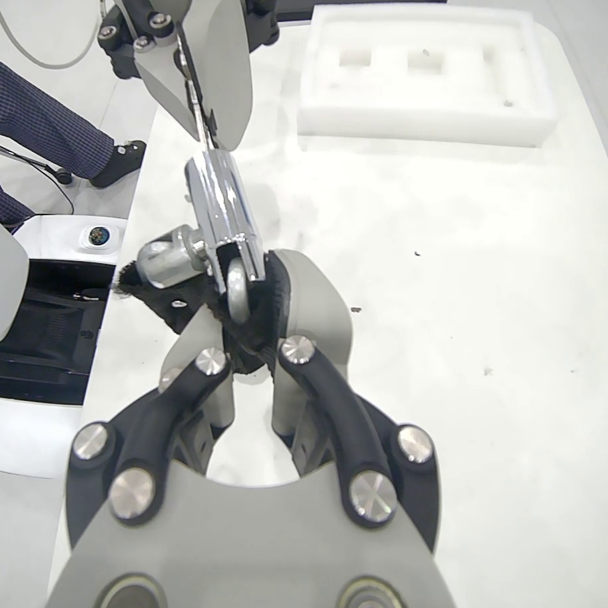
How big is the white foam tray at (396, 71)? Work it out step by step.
True size ~ 30.1 cm
Edge pixels: (303, 65), (548, 78)
Size in the image = sqrt((548 - 303)**2 + (78 - 65)**2) = 245 px
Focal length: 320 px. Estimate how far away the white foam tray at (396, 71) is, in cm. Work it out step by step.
Distance from the camera = focal length * true size / size in the image = 320 * 30.1 / 245 = 39.3 cm
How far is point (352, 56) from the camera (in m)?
0.415
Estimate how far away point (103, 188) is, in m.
1.251
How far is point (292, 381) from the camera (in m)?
0.085
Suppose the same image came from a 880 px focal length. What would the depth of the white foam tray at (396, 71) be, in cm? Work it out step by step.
Distance from the camera = focal length * true size / size in the image = 880 * 30.1 / 245 = 108.1 cm
